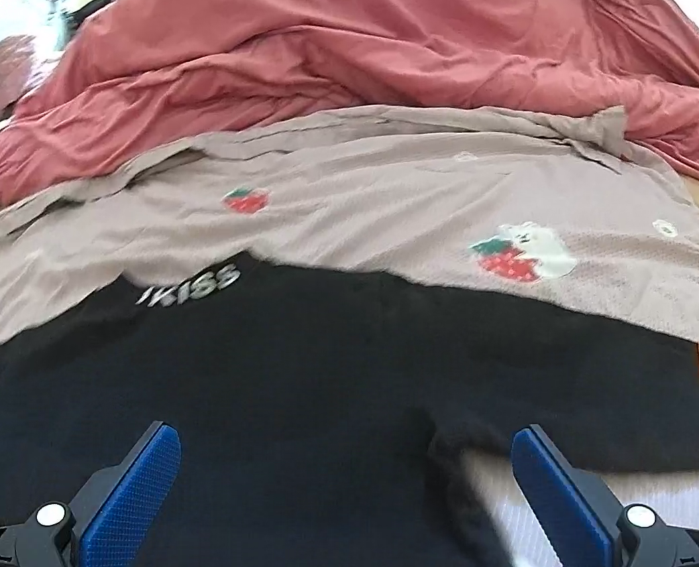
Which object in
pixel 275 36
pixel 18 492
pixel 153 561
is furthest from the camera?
pixel 275 36

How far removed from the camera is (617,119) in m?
0.498

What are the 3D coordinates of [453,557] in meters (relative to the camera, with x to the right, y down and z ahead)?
(0.054, 0.139, 0.171)

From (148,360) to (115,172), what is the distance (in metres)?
0.391

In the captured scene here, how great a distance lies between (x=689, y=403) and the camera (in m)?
0.215

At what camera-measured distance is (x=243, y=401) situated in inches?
10.18

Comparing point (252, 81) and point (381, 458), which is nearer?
point (381, 458)

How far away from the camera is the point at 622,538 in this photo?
55 mm

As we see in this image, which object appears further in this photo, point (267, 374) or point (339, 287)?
point (339, 287)

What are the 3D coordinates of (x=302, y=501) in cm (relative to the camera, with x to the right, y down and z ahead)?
(-2.6, 12.0, 20.4)

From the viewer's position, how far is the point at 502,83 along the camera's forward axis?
1.754ft

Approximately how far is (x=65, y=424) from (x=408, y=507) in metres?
0.254

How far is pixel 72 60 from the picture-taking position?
55.5cm

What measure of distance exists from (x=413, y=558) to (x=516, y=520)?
0.202 feet

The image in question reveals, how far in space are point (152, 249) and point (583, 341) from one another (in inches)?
16.29

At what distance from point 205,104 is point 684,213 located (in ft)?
2.332

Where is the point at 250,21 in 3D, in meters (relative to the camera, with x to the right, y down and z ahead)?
(-0.148, -0.404, 0.524)

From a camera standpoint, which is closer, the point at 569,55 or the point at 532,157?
the point at 532,157

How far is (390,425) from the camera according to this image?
0.233 metres

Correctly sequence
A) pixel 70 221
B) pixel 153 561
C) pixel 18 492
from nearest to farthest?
pixel 153 561 < pixel 18 492 < pixel 70 221

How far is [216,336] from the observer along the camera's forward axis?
30.4cm

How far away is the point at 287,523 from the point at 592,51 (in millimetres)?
845

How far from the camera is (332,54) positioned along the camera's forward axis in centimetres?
56.0
